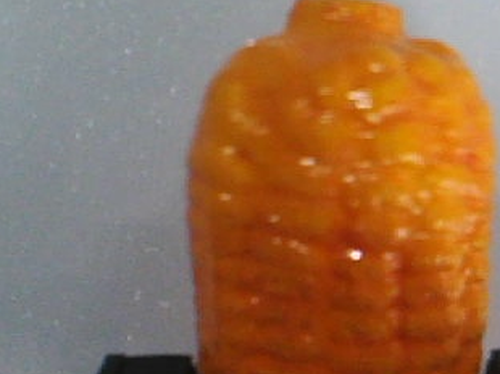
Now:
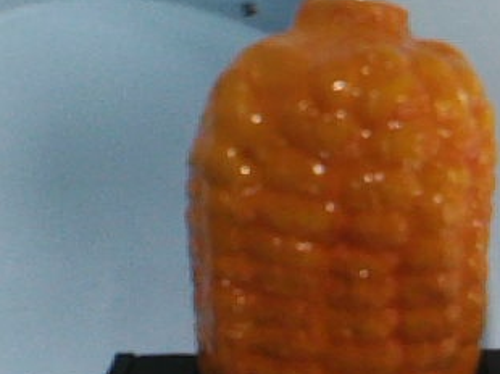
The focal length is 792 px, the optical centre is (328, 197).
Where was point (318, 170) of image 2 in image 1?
moved
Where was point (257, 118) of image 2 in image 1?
moved
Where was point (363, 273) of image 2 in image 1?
moved
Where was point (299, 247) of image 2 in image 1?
moved
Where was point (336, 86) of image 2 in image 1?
moved
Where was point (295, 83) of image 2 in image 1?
moved
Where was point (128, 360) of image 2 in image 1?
on the gripper
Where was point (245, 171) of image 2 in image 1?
moved
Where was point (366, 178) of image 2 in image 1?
moved
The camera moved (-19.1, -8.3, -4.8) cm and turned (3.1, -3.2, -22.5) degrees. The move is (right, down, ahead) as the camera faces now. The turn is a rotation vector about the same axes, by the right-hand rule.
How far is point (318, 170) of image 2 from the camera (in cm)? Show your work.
Same point in image 1: it moved, so can't triangulate
Estimated depth ≈ 9.4 cm
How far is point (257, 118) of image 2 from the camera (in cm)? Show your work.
Same point in image 1: it moved, so can't triangulate
Estimated depth ≈ 9.5 cm
